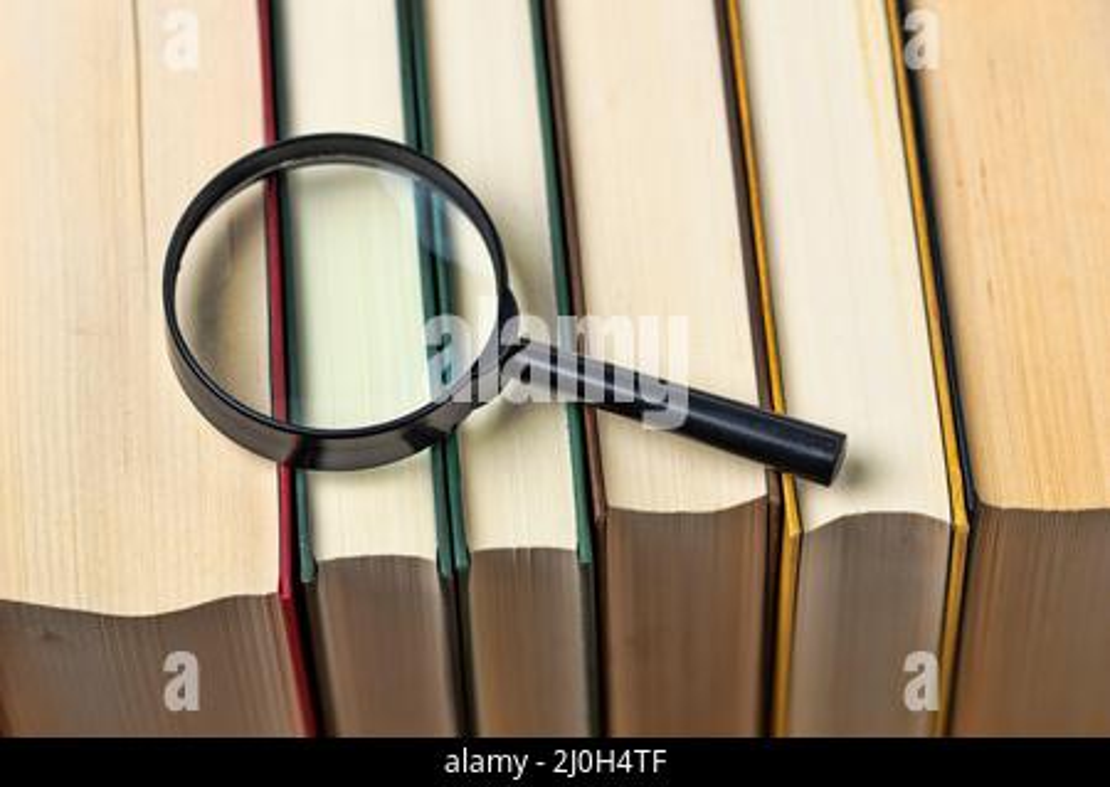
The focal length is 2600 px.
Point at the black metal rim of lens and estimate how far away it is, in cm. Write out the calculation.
Location: (371, 435)
Endpoints: (304, 136), (366, 467)
Size in the image = sqrt((366 - 304)**2 + (467 - 136)**2) = 337 px
Physical size ~ 7.1 cm
Depth = focal length * physical size / size in the image = 2600 * 7.1 / 337 = 54.8 cm
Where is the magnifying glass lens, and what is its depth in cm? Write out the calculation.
Location: (339, 294)
Endpoints: (176, 299), (497, 289)
Size in the image = sqrt((497 - 176)**2 + (299 - 289)**2) = 321 px
Physical size ~ 7.0 cm
Depth = focal length * physical size / size in the image = 2600 * 7.0 / 321 = 56.7 cm
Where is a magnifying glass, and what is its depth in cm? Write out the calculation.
Location: (395, 321)
Endpoints: (168, 247), (839, 460)
Size in the image = sqrt((839 - 168)**2 + (460 - 247)**2) = 704 px
Physical size ~ 15.3 cm
Depth = focal length * physical size / size in the image = 2600 * 15.3 / 704 = 56.5 cm
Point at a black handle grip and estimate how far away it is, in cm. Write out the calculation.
Location: (686, 410)
Endpoints: (514, 356), (842, 462)
Size in the image = sqrt((842 - 514)**2 + (462 - 356)**2) = 345 px
Physical size ~ 7.3 cm
Depth = focal length * physical size / size in the image = 2600 * 7.3 / 345 = 55.0 cm
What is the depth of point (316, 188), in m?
0.577
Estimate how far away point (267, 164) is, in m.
0.569
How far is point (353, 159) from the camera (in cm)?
57.4
